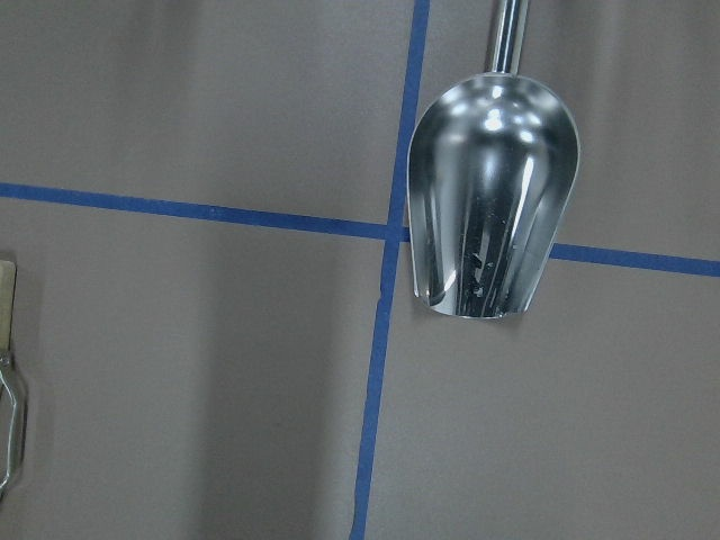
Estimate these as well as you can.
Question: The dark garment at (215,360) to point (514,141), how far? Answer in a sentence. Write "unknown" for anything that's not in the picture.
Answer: unknown

Question: What depth would a depth sensor at the camera report for the metal scoop? Tell me briefly. Write "unknown" for anything that's not in the picture.
Answer: Around 30.7 cm.

Question: How far away does point (658,24) sit from the point where this was shot? Answer in a sentence.
Answer: Its depth is about 32.7 cm.

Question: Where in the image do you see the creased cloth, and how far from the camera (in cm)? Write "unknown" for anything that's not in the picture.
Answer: unknown

